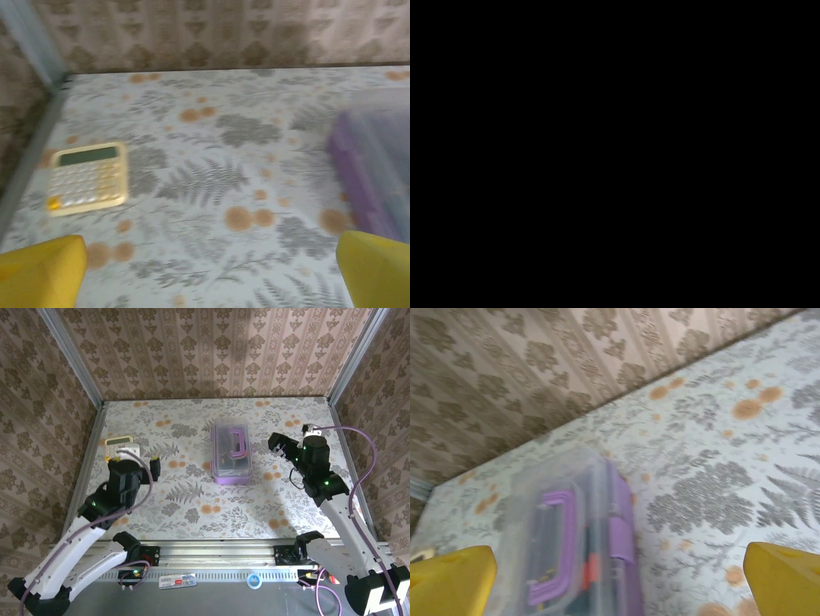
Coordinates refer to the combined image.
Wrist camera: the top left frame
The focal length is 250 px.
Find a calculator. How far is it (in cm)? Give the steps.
Pixel: (89, 177)
Opposite edges: (48, 185), (127, 172)
Span in the image = √((127 - 48)² + (185 - 172)²) = 80 px
True span ≈ 12.7 cm
Distance = focal length × true span / span in the image = 250 × 12.7 / 80 = 39.7 cm
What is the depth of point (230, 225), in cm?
38.2
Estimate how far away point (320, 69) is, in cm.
61.1
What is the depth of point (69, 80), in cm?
60.8
